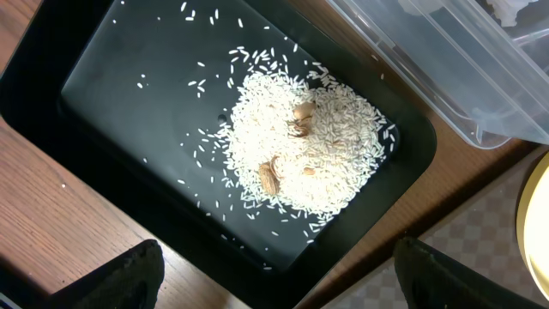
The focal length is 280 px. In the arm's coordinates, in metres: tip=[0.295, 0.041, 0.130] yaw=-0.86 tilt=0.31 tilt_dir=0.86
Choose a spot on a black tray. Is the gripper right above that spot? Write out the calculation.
Black tray: at (134, 48)
Spot straight below the gripper: (282, 171)
Offset right in the picture ≈ -0.122 m
Offset up in the picture ≈ 0.099 m
Picture right, in the arm's axes = (cos(yaw), sin(yaw)) = (cos(-0.86), sin(-0.86)) = (0.652, -0.758)
Picture up, in the arm's axes = (-sin(yaw), cos(yaw)) = (0.758, 0.652)
Move = offset right · picture right + offset up · picture up = -0.122 · (0.652, -0.758) + 0.099 · (0.758, 0.652) = (-0.005, 0.157) m
Target = tip + move = (0.295, 0.041) + (-0.005, 0.157) = (0.290, 0.198) m
Length of the move = √((-0.005)² + 0.157²) = 0.157 m
Lined up (within 0.02 m)? 0.157 ≥ 0.02, so no
